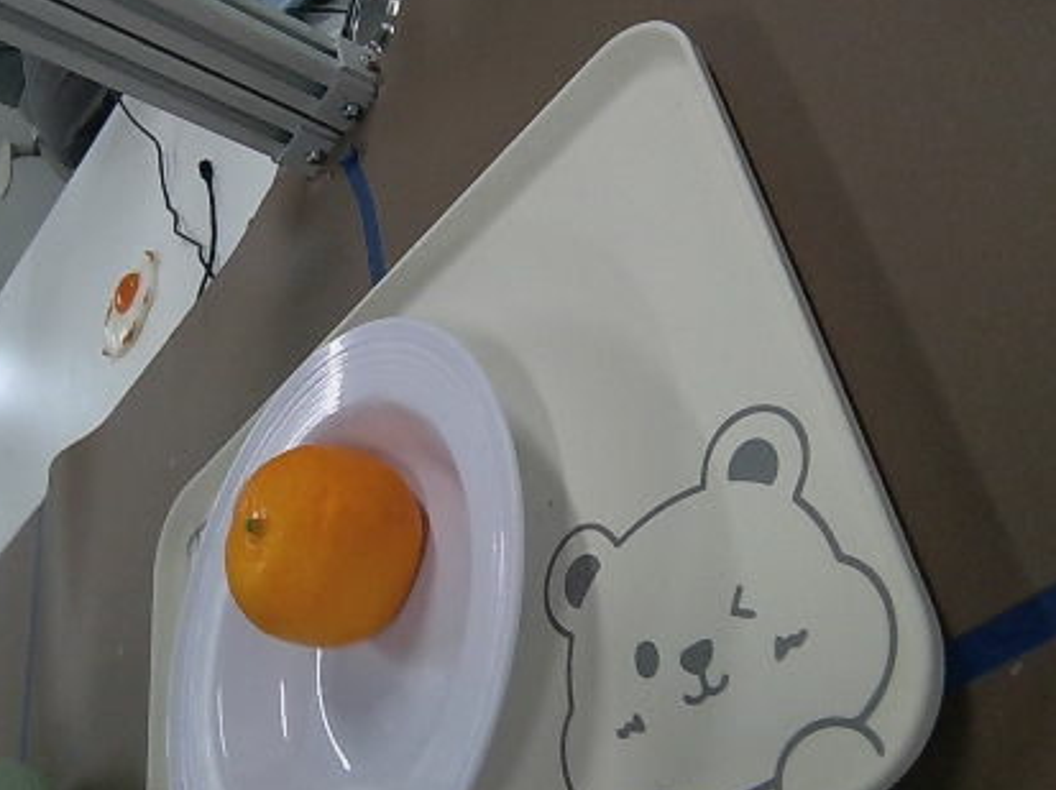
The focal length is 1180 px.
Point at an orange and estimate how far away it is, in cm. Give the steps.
Position in the image: (328, 527)
Edges: (300, 643), (349, 447)
Span in pixels = sqrt((349 - 300)^2 + (643 - 447)^2) = 202 px
Real span ≈ 7.2 cm
Depth = focal length * real span / span in pixels = 1180 * 7.2 / 202 = 42.1 cm
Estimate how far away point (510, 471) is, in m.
0.37
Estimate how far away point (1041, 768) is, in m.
0.24
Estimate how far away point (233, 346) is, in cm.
63.3
